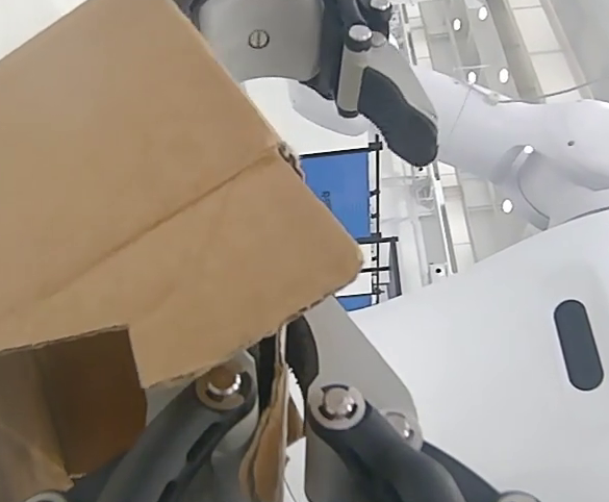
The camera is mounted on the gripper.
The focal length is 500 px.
The estimated depth of the surface at (x=40, y=303) from the camera is 0.08 meters.
Relative to the camera, the surface at (x=424, y=205) sits at a depth of 5.56 meters.
The camera is separated from the surface at (x=129, y=169) by 0.10 meters.
